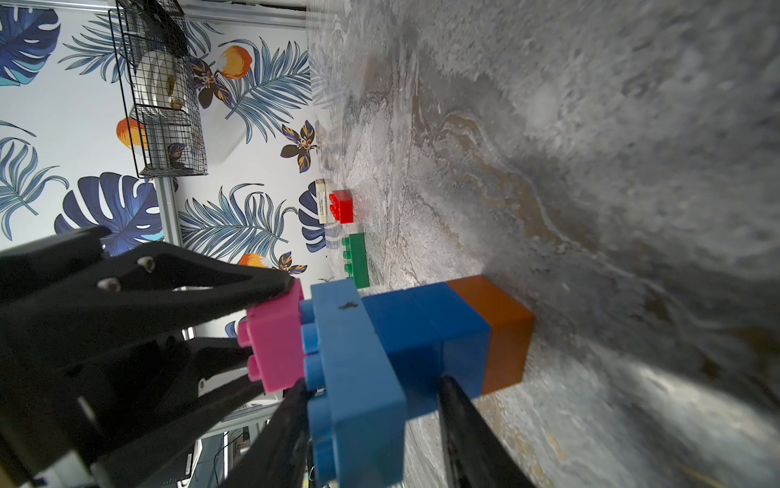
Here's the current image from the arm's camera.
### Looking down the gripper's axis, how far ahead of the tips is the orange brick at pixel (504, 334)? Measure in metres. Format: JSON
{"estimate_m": 0.010}

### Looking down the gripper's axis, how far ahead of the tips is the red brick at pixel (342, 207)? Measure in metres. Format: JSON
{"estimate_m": 0.283}

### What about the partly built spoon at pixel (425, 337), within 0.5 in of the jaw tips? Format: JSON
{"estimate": false}

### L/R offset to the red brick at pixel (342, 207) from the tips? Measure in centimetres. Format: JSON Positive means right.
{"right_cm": -5.2}

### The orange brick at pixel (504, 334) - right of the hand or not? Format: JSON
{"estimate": true}

